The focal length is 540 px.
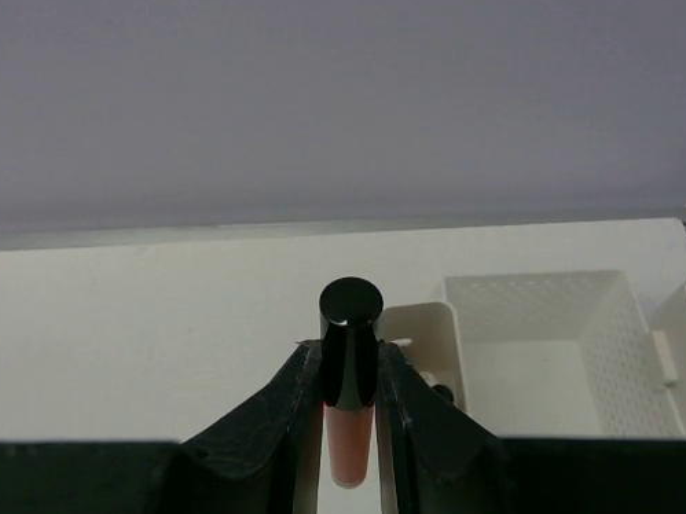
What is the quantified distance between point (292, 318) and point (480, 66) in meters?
0.239

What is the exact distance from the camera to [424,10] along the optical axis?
1.161 feet

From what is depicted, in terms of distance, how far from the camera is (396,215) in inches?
20.53

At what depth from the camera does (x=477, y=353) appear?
1.362 feet

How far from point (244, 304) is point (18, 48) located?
0.789ft

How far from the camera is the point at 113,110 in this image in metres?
0.413

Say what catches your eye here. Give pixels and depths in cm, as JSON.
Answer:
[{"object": "tube", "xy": [351, 311], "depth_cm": 11.8}, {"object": "white box", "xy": [546, 349], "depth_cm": 41.5}]

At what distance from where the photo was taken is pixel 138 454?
3.4 centimetres

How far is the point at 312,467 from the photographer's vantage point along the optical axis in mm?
101

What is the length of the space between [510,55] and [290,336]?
26.5 centimetres

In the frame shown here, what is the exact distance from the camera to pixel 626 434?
1.123ft

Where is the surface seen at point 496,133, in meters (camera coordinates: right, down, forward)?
(0.125, -0.100, 0.442)

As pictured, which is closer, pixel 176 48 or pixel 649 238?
pixel 176 48

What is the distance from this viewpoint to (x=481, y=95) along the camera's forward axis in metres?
0.411

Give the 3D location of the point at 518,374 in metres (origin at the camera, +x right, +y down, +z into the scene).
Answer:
(0.133, 0.089, 0.405)

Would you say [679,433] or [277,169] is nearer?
[679,433]

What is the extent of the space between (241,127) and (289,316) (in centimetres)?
15.6

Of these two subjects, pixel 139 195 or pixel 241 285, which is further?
pixel 139 195
